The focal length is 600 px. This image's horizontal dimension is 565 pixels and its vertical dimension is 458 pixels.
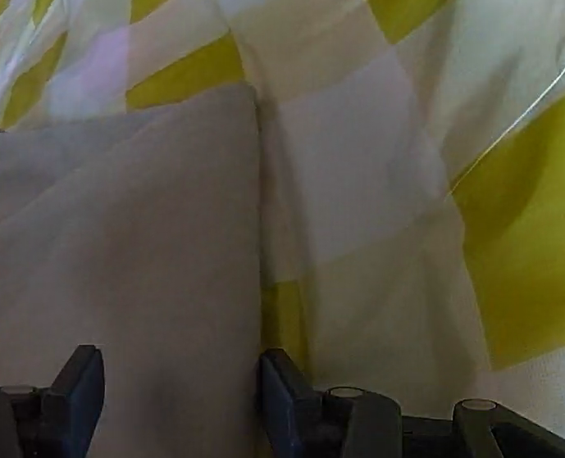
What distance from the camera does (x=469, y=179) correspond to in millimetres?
146

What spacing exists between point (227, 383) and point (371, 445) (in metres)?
0.06

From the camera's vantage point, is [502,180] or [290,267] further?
[290,267]

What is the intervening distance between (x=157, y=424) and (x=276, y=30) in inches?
5.73

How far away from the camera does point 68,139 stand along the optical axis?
0.23 meters

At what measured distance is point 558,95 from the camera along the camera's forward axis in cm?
13.5

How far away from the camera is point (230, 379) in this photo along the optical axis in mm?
139

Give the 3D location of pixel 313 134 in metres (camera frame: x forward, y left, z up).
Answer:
(0.186, -0.010, 0.029)

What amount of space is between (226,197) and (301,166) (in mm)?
26

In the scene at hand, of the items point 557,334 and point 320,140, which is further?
point 320,140

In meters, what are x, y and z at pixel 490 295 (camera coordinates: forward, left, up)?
(0.129, -0.046, -0.014)

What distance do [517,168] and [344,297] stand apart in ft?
0.18

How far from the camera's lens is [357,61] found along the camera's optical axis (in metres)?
0.19

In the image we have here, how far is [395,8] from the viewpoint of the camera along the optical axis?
0.608 feet

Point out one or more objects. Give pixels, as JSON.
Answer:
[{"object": "light grey pants", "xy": [108, 242]}]

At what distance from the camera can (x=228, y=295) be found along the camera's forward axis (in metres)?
0.15

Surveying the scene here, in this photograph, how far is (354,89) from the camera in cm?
18.4

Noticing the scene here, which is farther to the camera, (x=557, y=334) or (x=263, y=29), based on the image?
(x=263, y=29)
